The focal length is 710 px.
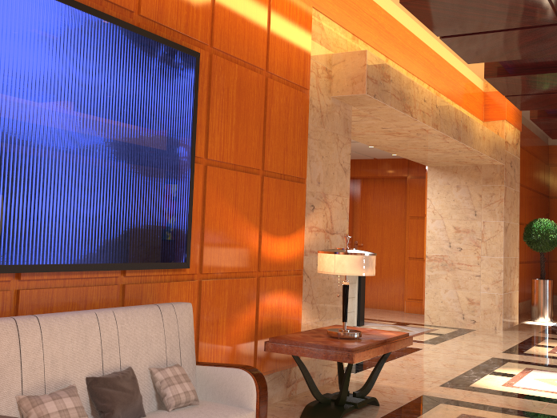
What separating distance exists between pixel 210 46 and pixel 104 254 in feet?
5.94

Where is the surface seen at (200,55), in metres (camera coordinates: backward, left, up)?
(-4.85, 0.54, 1.06)

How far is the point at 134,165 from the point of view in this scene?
4186 millimetres

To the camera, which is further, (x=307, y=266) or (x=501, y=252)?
(x=501, y=252)

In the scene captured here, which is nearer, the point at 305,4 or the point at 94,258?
the point at 94,258

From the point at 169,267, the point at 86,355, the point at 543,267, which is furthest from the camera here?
the point at 543,267

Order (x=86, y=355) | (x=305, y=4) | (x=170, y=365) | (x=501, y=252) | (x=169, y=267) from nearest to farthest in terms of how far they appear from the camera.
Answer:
(x=86, y=355) < (x=170, y=365) < (x=169, y=267) < (x=305, y=4) < (x=501, y=252)

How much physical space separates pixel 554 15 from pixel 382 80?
1714mm

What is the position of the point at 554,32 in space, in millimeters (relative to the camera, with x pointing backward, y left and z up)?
(-6390, -2454, 1572)

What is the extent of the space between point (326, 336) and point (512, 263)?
312 inches

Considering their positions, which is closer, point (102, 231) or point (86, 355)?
point (86, 355)

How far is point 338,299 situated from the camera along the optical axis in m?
7.06

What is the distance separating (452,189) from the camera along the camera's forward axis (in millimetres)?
12451

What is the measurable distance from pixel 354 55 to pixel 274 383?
10.2 feet

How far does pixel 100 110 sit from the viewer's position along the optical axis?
3.92 m

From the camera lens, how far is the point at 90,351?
3549mm

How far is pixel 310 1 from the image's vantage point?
639 cm

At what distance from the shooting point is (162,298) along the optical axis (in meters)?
4.53

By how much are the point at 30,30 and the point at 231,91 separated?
1.96 meters

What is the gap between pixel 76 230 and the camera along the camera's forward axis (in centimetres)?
378

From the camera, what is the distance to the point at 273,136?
5.77 meters

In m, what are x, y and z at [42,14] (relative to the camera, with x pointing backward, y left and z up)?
(-3.53, 1.21, 1.00)

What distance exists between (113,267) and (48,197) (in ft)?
2.08
